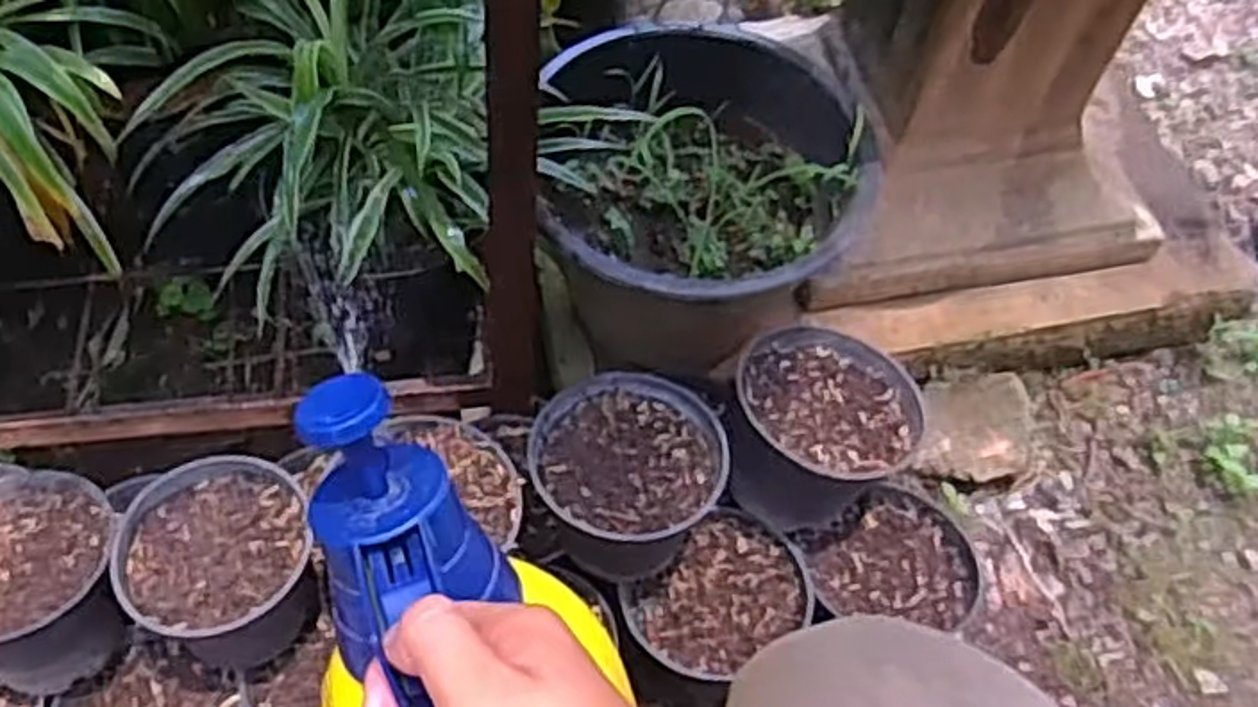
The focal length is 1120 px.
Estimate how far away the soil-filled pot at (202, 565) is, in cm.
72.6
